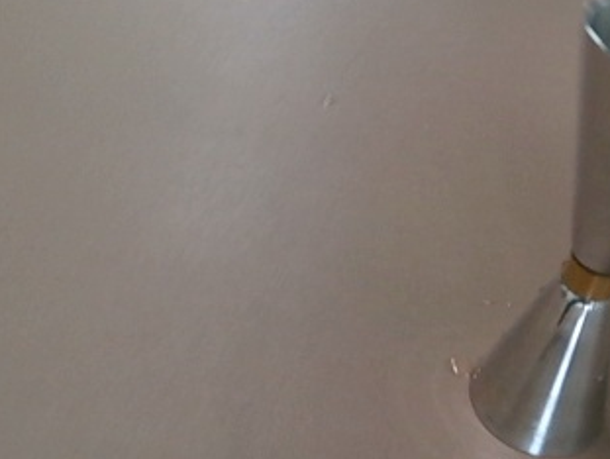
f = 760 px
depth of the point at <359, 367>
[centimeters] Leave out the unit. 22.2
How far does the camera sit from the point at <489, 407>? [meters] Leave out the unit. 0.211
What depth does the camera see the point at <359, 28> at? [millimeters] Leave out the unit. 396
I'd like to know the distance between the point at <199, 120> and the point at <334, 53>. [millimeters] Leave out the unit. 89
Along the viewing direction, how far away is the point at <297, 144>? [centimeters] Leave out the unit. 30.9
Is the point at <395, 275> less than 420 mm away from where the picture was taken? yep
